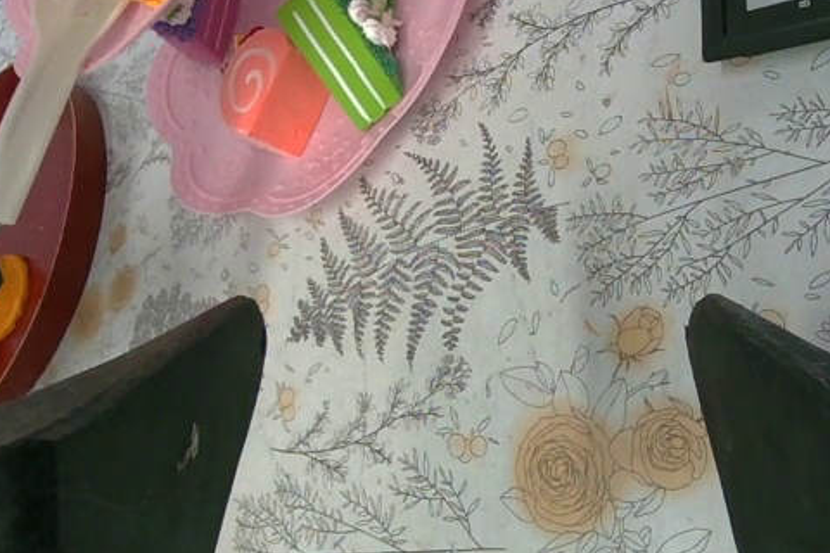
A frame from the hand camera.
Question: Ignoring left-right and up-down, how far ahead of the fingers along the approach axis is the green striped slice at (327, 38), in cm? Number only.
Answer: 20.7

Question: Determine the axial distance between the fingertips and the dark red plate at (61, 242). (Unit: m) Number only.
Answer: 0.219

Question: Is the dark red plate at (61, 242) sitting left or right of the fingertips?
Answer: left

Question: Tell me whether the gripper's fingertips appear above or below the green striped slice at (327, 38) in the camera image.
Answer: below

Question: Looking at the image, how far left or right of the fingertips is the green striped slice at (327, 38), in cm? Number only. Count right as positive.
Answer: -7.0

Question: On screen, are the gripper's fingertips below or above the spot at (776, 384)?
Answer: above

